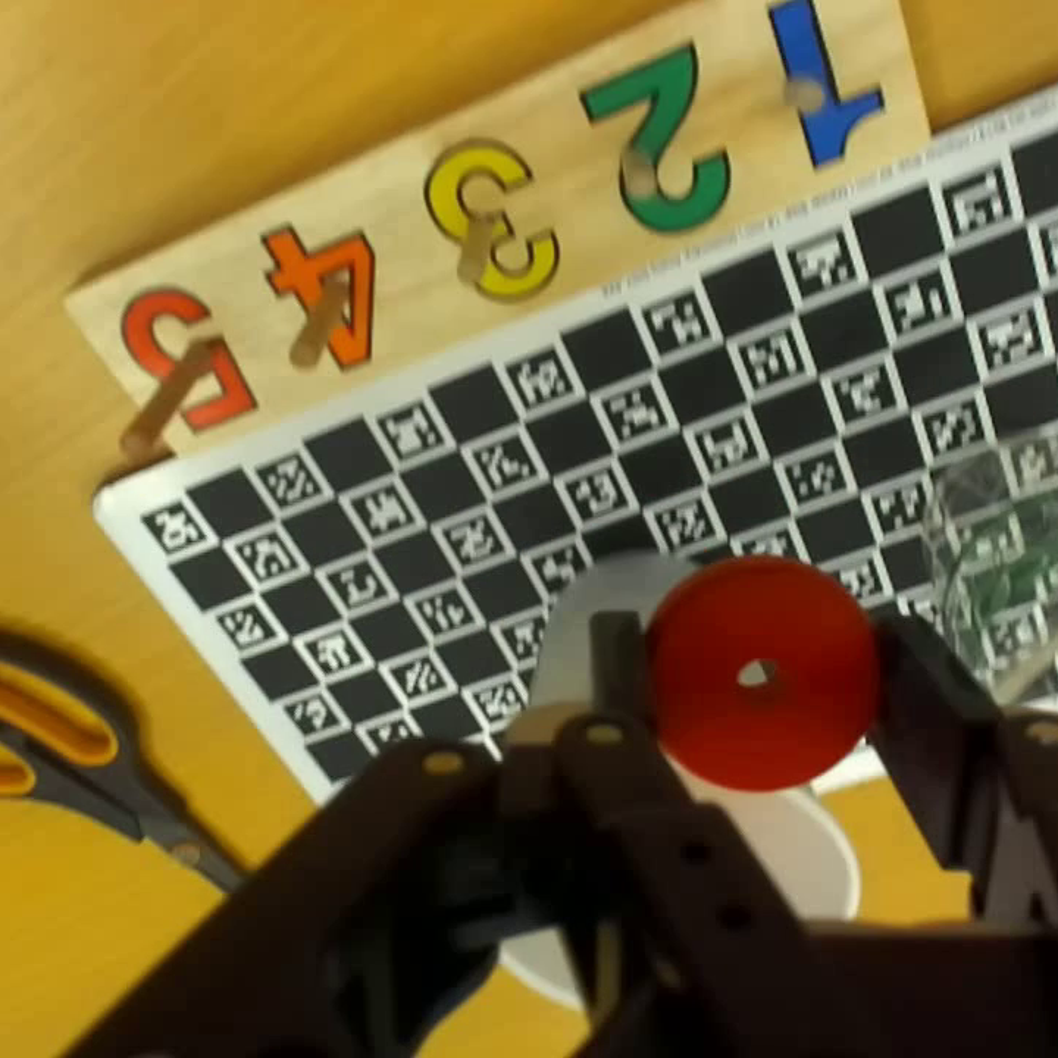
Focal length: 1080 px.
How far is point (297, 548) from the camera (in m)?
0.325
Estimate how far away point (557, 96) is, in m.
0.254
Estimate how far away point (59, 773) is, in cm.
37.7
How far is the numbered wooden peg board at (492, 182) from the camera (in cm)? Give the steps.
Real size: about 5.2 cm
Endpoints: (463, 110), (544, 305)
Apparent size = sqrt((544 - 463)^2 + (305 - 110)^2) = 211 px
Depth = focal length * real size / apparent size = 1080 * 5.2 / 211 = 26.6 cm
